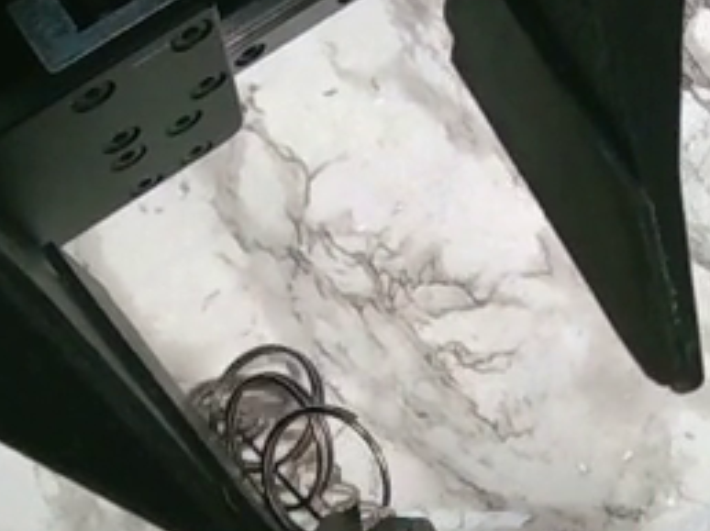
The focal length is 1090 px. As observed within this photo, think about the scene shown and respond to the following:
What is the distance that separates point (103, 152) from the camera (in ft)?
0.529

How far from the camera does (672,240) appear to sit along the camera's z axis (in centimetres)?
15.7

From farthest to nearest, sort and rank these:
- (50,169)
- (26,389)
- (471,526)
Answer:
(471,526) → (50,169) → (26,389)

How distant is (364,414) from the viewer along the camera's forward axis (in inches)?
16.68

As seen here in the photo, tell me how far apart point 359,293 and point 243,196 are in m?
0.070

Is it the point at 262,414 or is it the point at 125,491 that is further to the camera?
the point at 262,414

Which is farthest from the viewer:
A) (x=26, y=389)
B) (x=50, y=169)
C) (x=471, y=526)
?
(x=471, y=526)

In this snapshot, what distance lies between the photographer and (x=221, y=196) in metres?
0.476

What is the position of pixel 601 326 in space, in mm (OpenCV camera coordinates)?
(95, 24, 415)

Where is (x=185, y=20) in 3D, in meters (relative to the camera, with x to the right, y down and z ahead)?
(-0.021, -0.031, 0.144)

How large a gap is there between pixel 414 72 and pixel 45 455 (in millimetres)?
367

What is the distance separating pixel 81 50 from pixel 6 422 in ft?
0.157

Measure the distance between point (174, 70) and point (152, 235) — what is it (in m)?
0.329

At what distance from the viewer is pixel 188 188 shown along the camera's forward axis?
18.94 inches

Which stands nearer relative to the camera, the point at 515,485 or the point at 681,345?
the point at 681,345

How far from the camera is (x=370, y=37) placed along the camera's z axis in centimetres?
48.8

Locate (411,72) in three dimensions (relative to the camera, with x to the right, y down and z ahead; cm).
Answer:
(2.5, -8.1, 47.6)

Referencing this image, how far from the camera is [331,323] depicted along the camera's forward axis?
0.442 m

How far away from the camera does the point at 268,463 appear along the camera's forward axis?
0.423 meters

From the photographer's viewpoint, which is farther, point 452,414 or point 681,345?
point 452,414

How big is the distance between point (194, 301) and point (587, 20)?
1.116 ft

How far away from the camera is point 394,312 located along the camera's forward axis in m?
0.437
